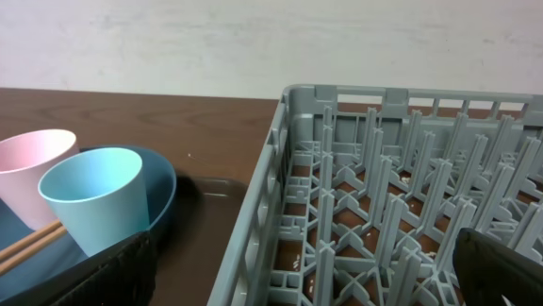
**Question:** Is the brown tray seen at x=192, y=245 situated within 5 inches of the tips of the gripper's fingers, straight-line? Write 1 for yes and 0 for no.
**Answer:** 0

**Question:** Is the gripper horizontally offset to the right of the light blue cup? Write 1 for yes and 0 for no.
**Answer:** 1

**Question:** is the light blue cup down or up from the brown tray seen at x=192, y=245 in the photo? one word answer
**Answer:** Up.

